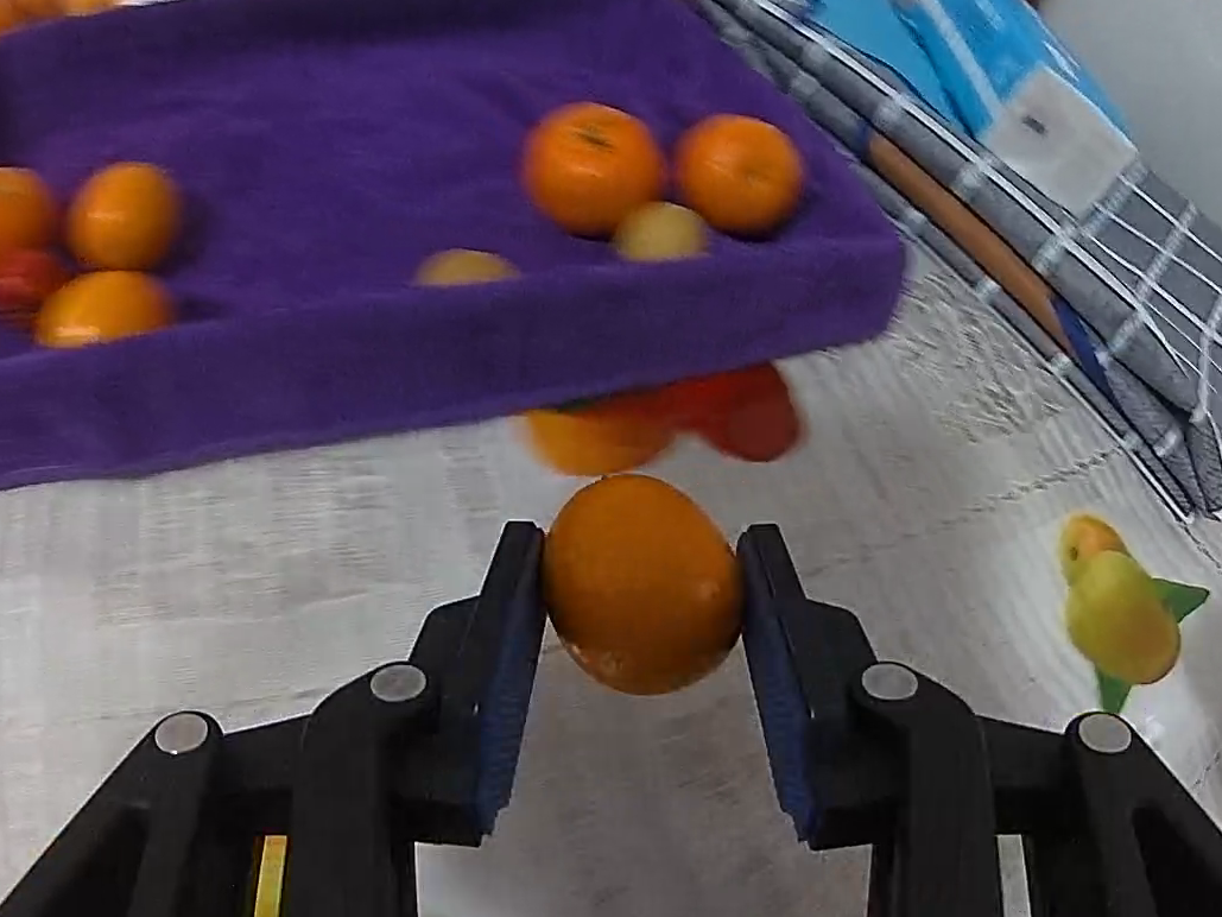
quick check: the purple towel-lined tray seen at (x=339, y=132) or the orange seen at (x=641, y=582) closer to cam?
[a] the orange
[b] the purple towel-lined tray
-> a
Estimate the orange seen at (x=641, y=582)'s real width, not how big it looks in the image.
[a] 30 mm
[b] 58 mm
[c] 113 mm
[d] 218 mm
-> a
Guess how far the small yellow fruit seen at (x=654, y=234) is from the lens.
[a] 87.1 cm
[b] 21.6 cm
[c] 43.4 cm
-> b
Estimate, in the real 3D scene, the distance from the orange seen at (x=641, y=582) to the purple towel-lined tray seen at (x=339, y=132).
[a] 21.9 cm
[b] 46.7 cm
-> a
